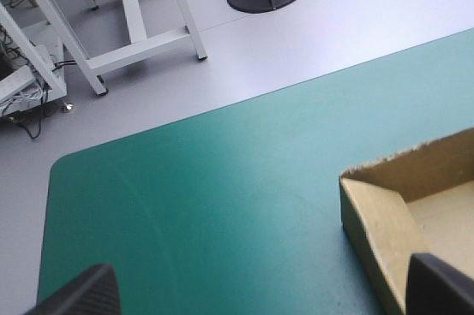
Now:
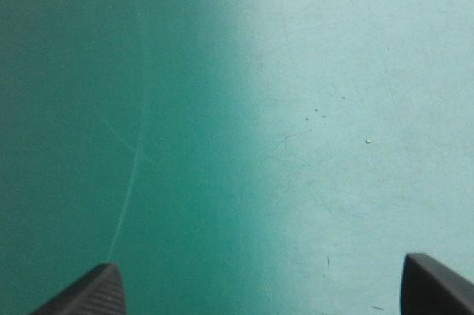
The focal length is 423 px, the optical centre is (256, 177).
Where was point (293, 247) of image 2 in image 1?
out of view
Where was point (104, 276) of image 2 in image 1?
on the gripper
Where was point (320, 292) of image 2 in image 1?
out of view
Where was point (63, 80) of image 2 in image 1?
out of view
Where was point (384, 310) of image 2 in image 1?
out of view
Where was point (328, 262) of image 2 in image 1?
out of view
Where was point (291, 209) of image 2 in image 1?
out of view
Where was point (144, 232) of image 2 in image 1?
out of view
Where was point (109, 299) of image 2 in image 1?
on the gripper
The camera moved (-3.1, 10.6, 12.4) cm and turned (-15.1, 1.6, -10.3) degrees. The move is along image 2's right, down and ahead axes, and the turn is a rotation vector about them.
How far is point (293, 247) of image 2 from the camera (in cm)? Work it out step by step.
Same point in image 1: out of view, so can't triangulate
Depth by eye ≈ 36.3 cm
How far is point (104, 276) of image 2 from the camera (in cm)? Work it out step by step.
Same point in image 1: it moves with the camera, so can't triangulate
Depth by eye ≈ 10.7 cm
